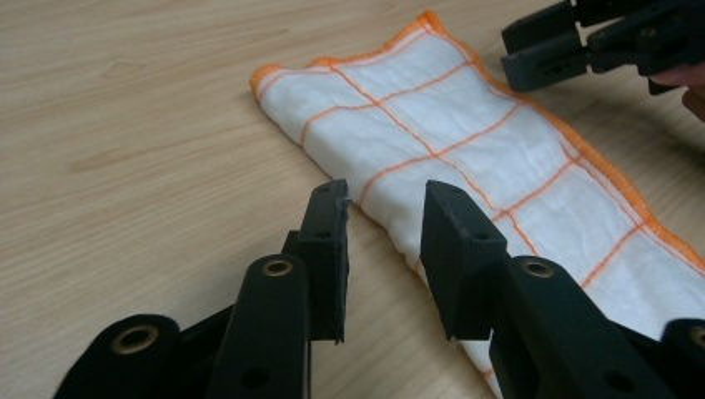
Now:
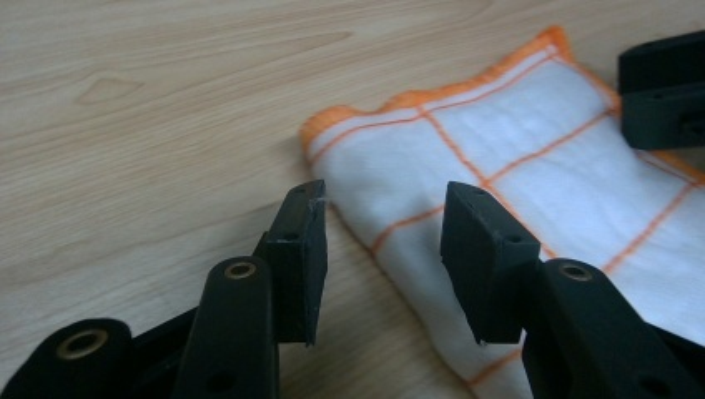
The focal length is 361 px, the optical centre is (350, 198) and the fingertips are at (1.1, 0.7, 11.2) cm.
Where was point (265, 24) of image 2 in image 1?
[226, 27]
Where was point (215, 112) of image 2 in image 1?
[194, 79]
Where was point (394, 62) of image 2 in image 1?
[318, 45]
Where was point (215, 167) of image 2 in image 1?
[197, 109]
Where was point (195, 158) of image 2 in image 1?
[183, 104]
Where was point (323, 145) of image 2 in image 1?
[264, 86]
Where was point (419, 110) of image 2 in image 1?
[331, 67]
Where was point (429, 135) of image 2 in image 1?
[336, 80]
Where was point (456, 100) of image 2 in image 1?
[359, 63]
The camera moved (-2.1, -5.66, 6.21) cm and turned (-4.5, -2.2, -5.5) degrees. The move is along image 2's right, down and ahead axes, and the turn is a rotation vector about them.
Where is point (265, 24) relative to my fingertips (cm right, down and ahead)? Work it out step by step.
Same point in image 1: (226, 27)
Lens distortion: small
Without the rotation = (226, 27) rotated by (4.5, 2.2, 5.5) degrees = (255, -18)
Shift in y = -18 − 24 = -42 px
Pixels from centre = -18 − 198 = -216 px
Depth = (focal length × move down − pixels from centre × move ahead) / shift = (361 × (-5.66) − (-216) × 6.21) / (-42) = (-2043.26 − (-1341.36)) / (-42) = -701.9 / (-42) = 16.7 cm
Right of the camera ≈ -4.0 cm
Down from the camera ≈ -8.2 cm
Offset = (right, down, depth) − fingertips = (-4.0, -8.2, 16.7) − (1.1, 0.7, 11.2) = (-5.1, -8.9, 5.5) cm
If I closed now, would that point be between the fingertips? no
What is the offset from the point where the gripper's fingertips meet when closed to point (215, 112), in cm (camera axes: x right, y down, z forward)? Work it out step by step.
Same point in image 1: (194, 79)
Lens distortion: small
Without the rotation = (194, 79) rotated by (4.5, 2.2, 5.5) degrees = (219, 35)
Shift in y = 35 − 112 = -77 px
Pixels from centre = 35 − 198 = -163 px
Depth = (focal length × move down − pixels from centre × move ahead) / shift = (361 × (-5.66) − (-163) × 6.21) / (-77) = (-2043.26 − (-1012.23)) / (-77) = -1031.03 / (-77) = 13.4 cm
Right of the camera = (x − centre x) × depth / focal length = (215 − 350) × 13.4 / 361 = -5.0 cm
Down from the camera = (y − centre y) × depth / focal length = (112 − 198) × 13.4 / 361 = -3.2 cm
Offset = (right, down, depth) − fingertips = (-5.0, -3.2, 13.4) − (1.1, 0.7, 11.2) = (-6.1, -3.9, 2.2) cm
If I closed now, would that point be between the fingertips? no
